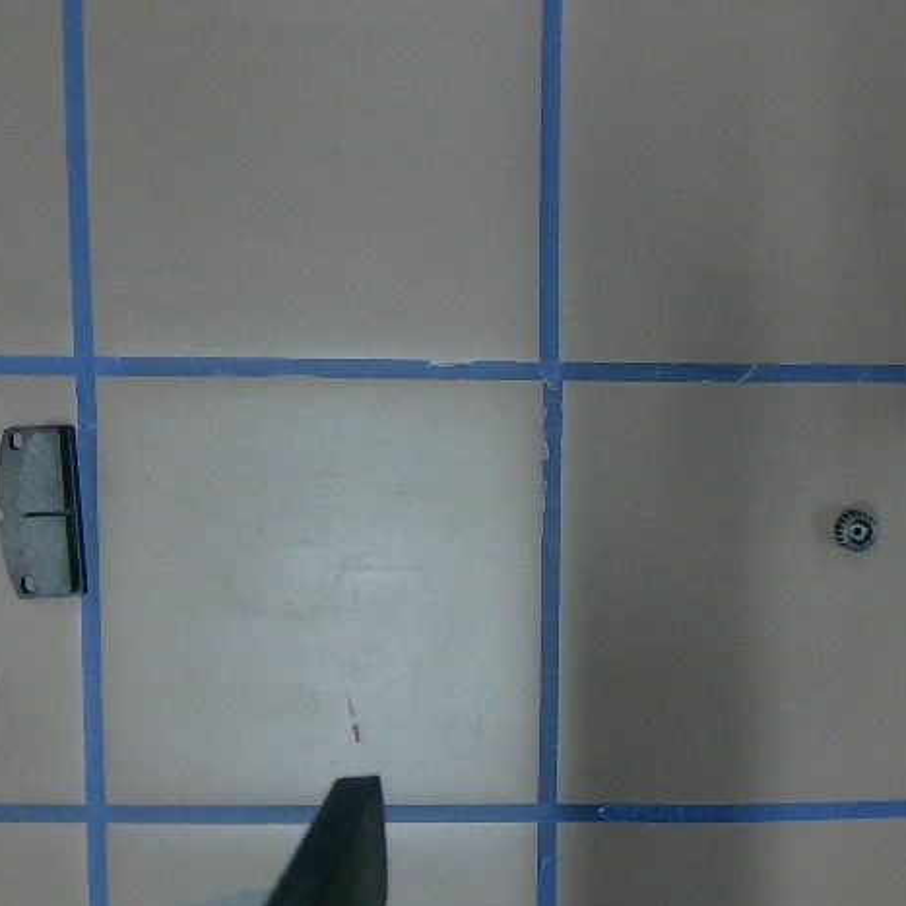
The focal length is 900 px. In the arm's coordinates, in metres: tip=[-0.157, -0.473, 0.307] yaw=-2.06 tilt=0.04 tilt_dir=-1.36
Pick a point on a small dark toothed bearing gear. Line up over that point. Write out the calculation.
Small dark toothed bearing gear: at (856, 532)
Spot straight below the gripper: (588, 529)
Error right in the image: about 0.144 m
Error up in the image: about -0.004 m
Image right, in the arm's axes = (cos(yaw), sin(yaw)) = (cos(-2.06), sin(-2.06)) = (-0.470, -0.883)
Image up, in the arm's axes = (-sin(yaw), cos(yaw)) = (0.883, -0.470)
Move = error right * image right + error up * image up = 0.144 * (-0.470, -0.883) + (-0.004) * (0.883, -0.470) = (-0.071, -0.125) m
Goal = tip + move = (-0.157, -0.473) + (-0.071, -0.125) = (-0.228, -0.598) m
Length of the move = sqrt((-0.071)^2 + (-0.125)^2) = 0.144 m
Lined up before the move (within 0.02 m)? 0.144 >= 0.02, so no
